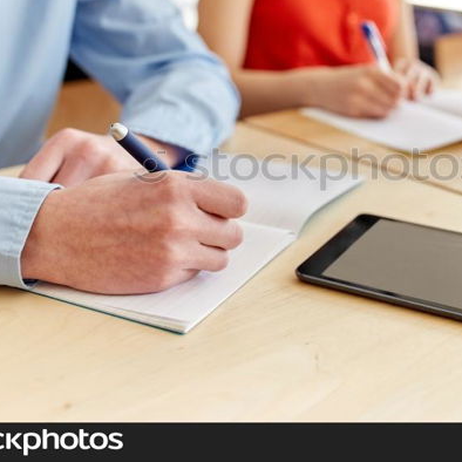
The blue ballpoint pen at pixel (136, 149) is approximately 0.012 meters in width.
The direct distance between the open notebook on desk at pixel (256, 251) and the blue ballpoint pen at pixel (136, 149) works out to 0.119 meters.
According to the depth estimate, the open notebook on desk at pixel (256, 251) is 0.837 meters from the camera.
